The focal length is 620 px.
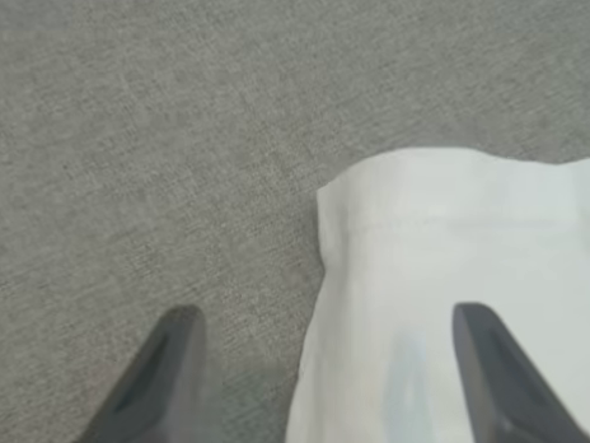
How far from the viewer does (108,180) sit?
15.8 cm

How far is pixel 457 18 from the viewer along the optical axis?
20.0 centimetres

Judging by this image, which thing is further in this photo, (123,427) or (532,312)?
(532,312)

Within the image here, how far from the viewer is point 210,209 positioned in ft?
0.520

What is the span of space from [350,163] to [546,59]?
0.080m

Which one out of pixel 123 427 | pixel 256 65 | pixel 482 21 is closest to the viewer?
pixel 123 427

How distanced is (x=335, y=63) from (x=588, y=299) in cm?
9.5

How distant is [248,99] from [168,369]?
0.337 ft

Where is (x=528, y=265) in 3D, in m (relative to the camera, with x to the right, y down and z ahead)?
(0.058, 0.011, 0.152)

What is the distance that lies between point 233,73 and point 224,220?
0.147ft

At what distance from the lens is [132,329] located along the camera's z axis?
143 mm

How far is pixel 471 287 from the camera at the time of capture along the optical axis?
0.149 m

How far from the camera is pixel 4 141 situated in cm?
15.8

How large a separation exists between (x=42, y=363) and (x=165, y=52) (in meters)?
0.088

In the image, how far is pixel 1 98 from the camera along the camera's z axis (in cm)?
16.3

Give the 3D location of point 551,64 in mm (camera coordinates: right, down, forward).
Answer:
(82, -50, 198)

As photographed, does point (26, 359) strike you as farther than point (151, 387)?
Yes

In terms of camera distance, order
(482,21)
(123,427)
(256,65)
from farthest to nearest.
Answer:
(482,21), (256,65), (123,427)

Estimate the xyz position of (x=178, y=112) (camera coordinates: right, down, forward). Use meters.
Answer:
(-0.030, -0.028, 0.169)

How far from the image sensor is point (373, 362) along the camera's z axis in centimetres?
14.1

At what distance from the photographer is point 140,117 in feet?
0.547

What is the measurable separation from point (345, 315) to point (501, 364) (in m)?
0.063

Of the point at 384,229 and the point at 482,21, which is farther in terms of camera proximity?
the point at 482,21
